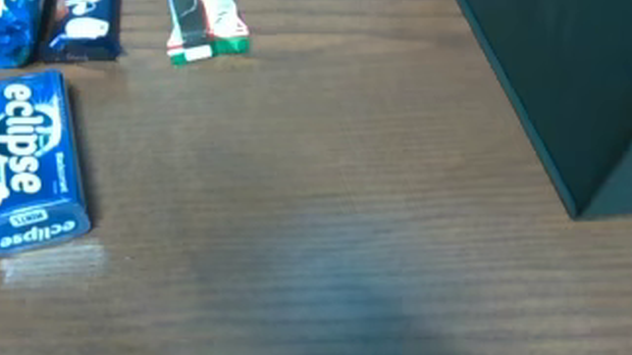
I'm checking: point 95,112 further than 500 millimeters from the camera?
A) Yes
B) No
B
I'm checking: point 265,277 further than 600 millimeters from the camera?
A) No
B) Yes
A
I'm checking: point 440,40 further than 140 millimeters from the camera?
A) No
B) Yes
B
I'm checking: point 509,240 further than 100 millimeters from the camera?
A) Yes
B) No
A
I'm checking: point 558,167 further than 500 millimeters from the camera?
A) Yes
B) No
B
